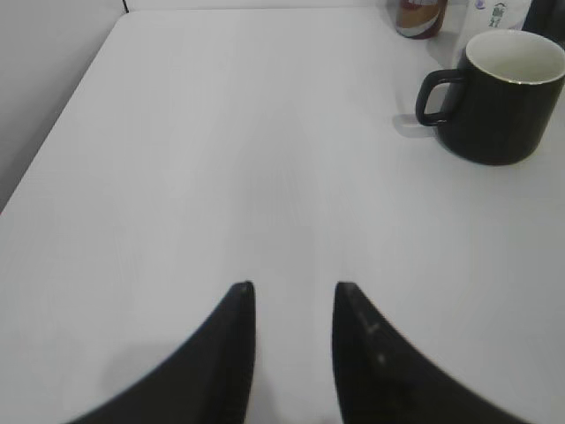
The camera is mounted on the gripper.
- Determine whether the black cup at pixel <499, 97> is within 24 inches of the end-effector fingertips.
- Yes.
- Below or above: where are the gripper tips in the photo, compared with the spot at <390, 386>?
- Above.
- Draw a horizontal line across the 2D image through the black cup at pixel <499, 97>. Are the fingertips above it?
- No.
